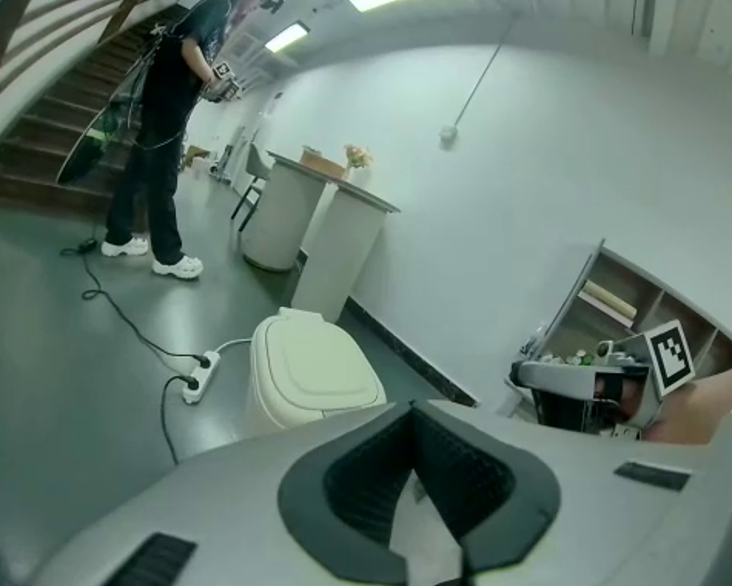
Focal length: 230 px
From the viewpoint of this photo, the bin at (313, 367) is 0.4 m away.
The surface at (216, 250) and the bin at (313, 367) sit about 1.7 m from each other.
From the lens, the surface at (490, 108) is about 1.0 m away.
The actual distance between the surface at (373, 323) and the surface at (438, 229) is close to 0.7 m.
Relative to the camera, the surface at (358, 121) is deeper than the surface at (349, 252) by 0.6 m.
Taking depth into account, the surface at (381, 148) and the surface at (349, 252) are 1.0 m apart.
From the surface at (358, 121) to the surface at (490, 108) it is 1.2 m.
